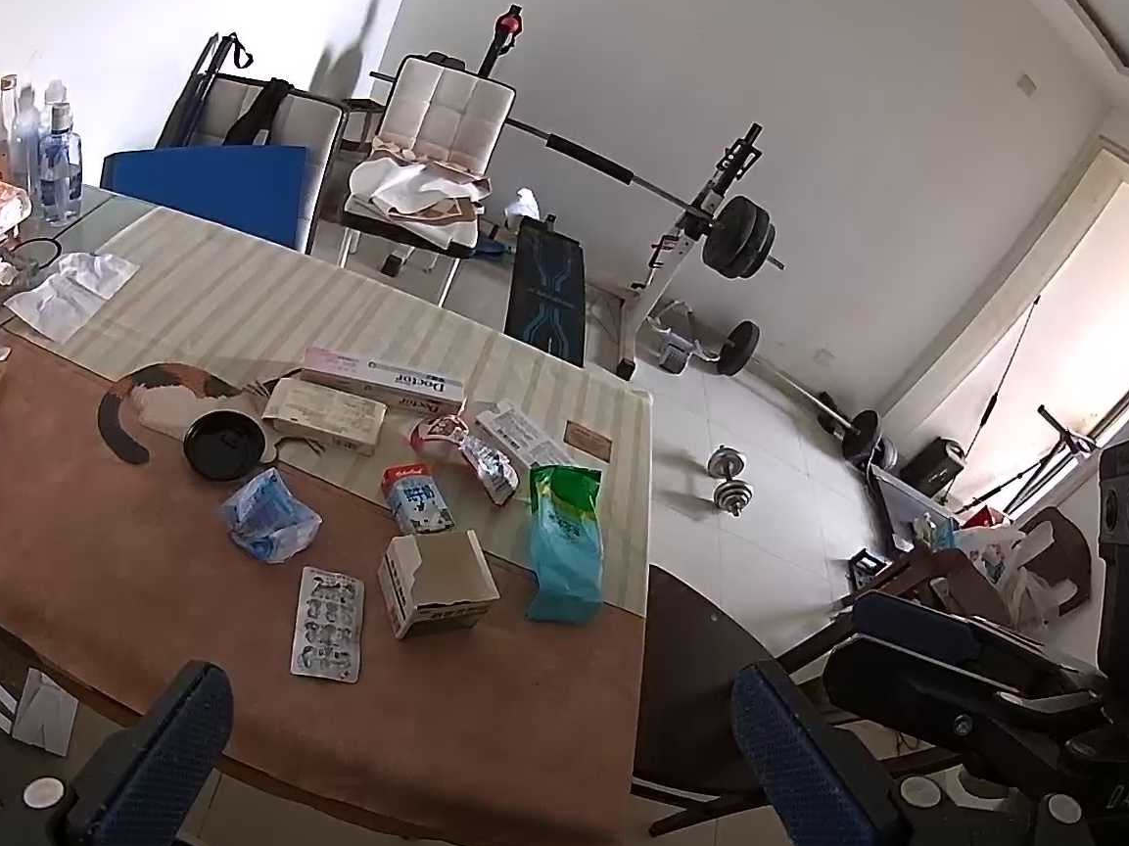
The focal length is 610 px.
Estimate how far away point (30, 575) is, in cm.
46.0
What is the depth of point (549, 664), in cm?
62.0
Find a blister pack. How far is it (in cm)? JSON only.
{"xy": [327, 625], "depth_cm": 55.4}
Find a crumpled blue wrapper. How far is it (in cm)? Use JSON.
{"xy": [270, 513], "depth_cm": 58.7}
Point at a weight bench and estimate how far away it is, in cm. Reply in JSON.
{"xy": [682, 244], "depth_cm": 216.6}
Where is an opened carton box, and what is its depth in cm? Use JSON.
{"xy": [435, 587], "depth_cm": 53.5}
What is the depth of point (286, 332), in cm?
77.6
